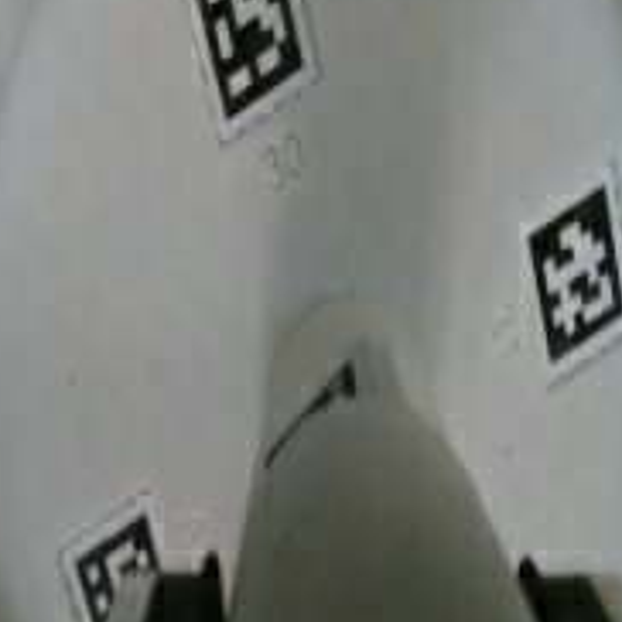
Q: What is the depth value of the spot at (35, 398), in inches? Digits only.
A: 5.4
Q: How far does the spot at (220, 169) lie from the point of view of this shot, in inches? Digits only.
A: 5.2
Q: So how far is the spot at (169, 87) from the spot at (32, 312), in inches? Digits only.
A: 1.8
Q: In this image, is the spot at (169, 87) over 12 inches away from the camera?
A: Nope
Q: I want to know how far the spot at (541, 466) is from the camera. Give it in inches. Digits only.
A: 5.6
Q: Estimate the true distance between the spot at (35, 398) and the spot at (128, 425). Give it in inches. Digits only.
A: 0.9
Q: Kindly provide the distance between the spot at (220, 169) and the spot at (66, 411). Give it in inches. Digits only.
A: 2.0
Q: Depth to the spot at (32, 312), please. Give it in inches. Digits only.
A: 5.3
